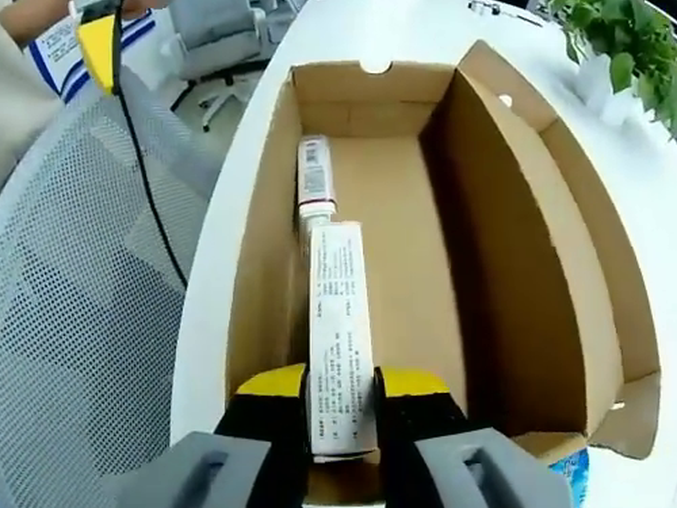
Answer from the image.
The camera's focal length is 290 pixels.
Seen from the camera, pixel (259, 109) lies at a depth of 326 millimeters.
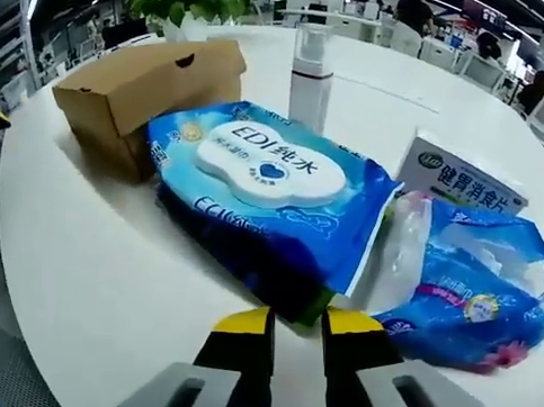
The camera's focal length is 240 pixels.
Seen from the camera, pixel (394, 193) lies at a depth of 129 millimeters.
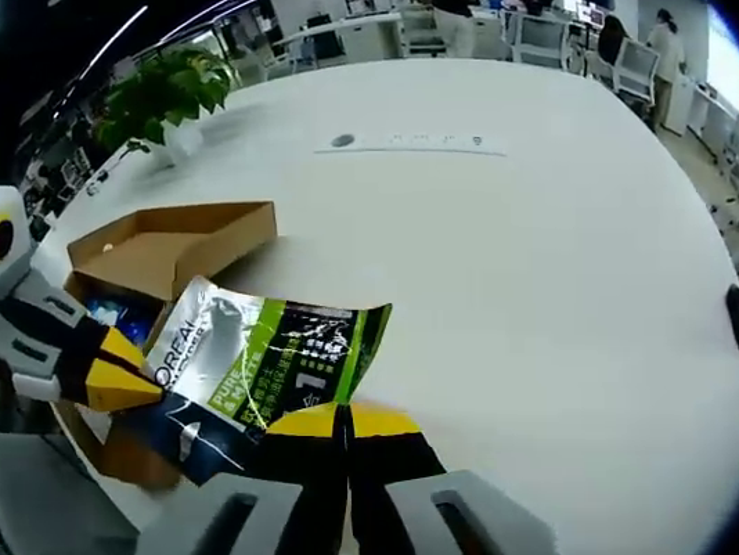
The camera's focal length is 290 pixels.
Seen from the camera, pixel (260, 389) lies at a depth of 137 millimeters.
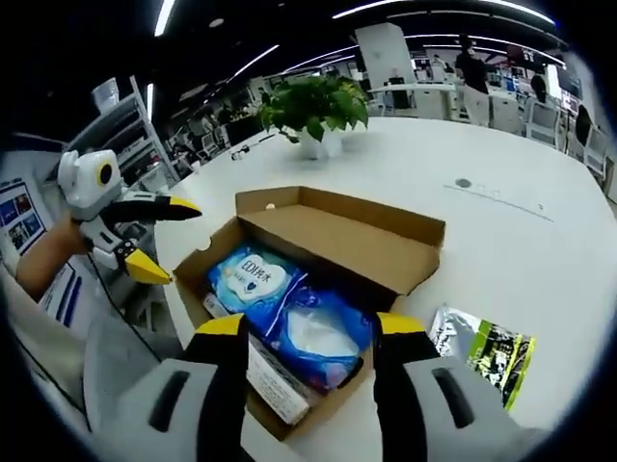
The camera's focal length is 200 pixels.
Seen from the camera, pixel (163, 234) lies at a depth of 641 millimeters.
